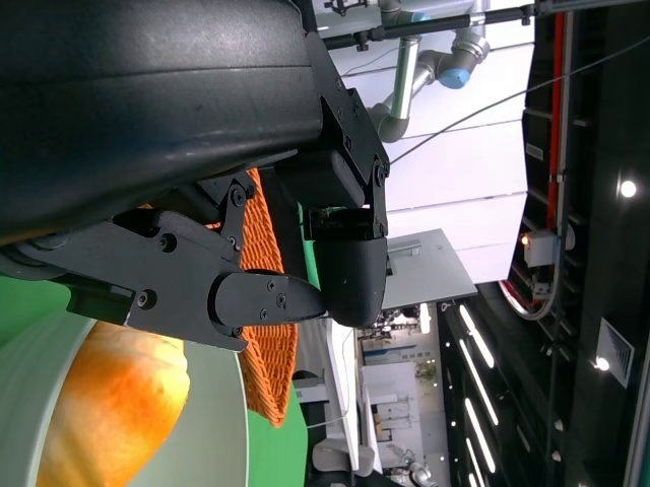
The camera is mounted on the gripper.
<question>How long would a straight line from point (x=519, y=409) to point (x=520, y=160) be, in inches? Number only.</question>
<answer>189.6</answer>
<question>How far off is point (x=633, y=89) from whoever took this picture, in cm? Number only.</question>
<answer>314.4</answer>
